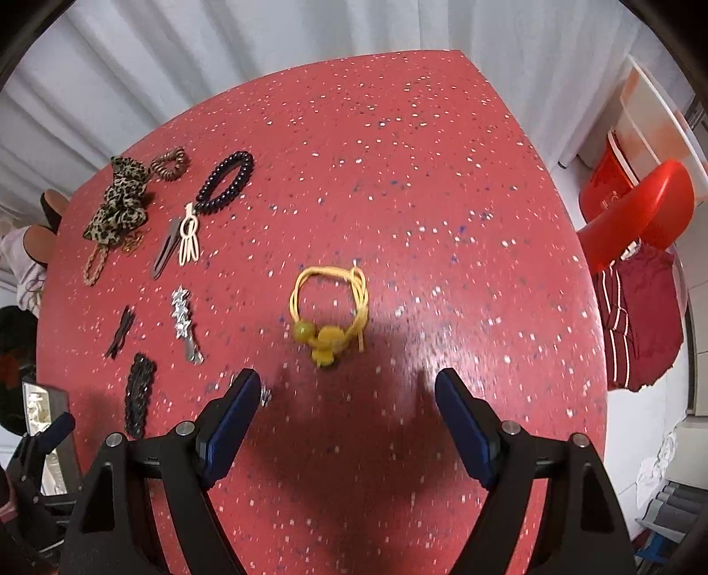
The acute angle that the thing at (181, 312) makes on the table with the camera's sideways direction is 66°.
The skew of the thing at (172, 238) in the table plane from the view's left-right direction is 61°.
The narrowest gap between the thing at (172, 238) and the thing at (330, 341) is 13 centimeters.
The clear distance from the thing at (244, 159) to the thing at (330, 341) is 10 centimeters.
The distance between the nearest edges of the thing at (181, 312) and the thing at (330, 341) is 8 centimeters.
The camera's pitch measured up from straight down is 19°.
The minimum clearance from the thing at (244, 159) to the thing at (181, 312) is 6 centimeters.
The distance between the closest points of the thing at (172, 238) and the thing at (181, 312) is 4 centimeters.
